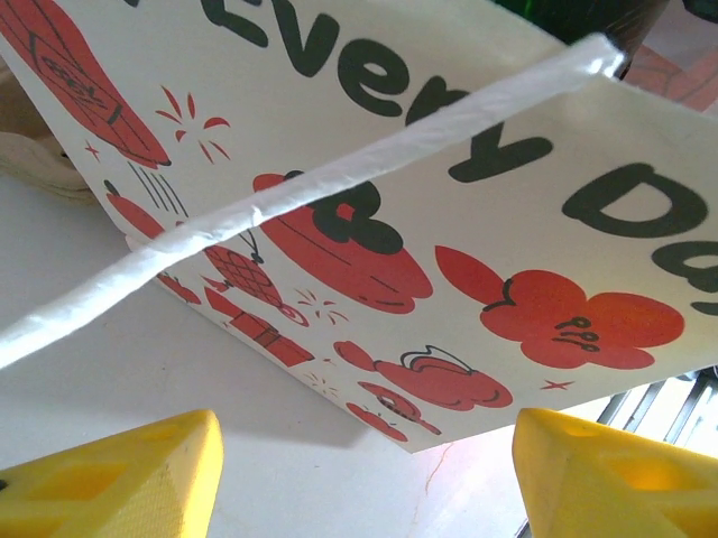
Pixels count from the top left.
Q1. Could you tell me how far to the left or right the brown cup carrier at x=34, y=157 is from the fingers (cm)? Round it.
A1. 18 cm left.

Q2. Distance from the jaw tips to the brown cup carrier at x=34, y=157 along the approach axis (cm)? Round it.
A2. 17 cm.

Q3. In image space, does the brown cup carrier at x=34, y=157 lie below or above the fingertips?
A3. Above.

